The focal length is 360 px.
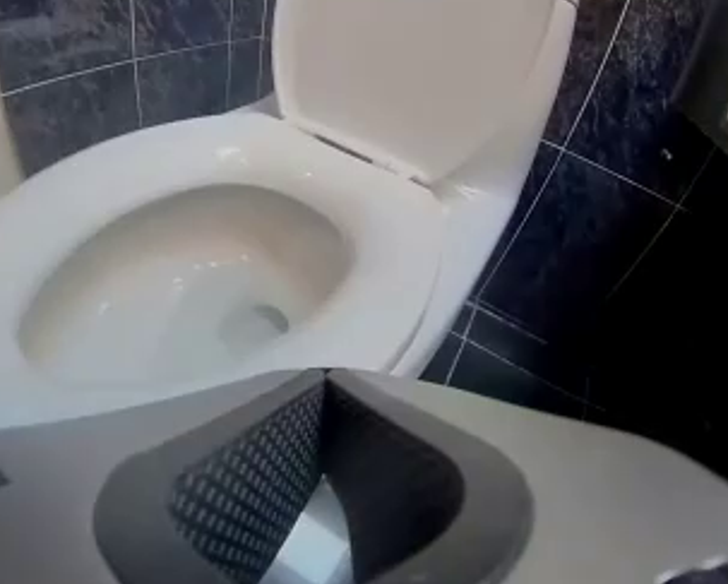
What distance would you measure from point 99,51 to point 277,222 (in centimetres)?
42.1

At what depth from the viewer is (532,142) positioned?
0.455 meters

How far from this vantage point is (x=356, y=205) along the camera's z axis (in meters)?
0.381

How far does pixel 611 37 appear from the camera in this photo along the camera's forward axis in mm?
416

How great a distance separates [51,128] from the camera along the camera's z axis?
41.6 cm

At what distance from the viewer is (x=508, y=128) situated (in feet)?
1.261

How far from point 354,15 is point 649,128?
50.8 cm

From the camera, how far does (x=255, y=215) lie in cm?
43.6

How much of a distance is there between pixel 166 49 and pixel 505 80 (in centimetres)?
58.9

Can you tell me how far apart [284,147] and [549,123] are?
459 millimetres

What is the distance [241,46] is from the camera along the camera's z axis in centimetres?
65.3

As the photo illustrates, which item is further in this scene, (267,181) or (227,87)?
(227,87)

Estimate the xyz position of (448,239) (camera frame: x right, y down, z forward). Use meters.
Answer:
(0.092, -0.055, 0.390)

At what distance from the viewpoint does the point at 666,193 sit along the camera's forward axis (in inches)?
20.76

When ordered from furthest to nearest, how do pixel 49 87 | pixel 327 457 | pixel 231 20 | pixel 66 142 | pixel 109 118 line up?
1. pixel 231 20
2. pixel 109 118
3. pixel 66 142
4. pixel 49 87
5. pixel 327 457

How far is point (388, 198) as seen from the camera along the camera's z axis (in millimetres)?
379

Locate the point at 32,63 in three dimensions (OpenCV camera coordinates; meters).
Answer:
(-0.480, -0.295, 0.325)

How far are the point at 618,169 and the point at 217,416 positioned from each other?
700 mm

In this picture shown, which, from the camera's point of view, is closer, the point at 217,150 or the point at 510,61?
the point at 510,61

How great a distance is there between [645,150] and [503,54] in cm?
36.9

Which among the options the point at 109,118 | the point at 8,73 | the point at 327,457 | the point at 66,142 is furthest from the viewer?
the point at 109,118

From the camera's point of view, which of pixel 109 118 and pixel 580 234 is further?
pixel 580 234

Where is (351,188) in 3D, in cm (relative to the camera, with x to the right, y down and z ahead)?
(-1.3, -11.3, 39.0)
